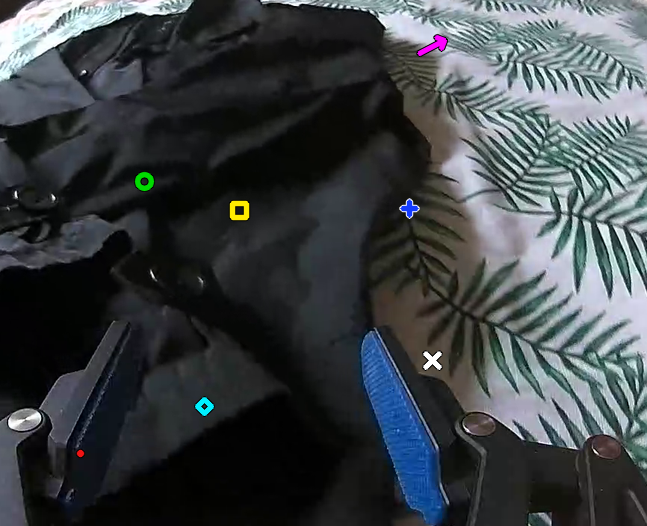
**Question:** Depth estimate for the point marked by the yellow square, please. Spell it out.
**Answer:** twenty-four centimetres

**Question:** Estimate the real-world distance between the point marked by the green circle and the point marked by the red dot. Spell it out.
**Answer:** twenty centimetres

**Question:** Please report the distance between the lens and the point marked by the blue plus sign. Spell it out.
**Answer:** twenty-five centimetres

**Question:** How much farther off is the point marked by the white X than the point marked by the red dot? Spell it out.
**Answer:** twelve centimetres

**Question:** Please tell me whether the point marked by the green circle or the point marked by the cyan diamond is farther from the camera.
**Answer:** the point marked by the green circle

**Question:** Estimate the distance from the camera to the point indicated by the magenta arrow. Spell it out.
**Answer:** forty-one centimetres

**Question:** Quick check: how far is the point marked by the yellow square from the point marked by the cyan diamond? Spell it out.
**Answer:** thirteen centimetres

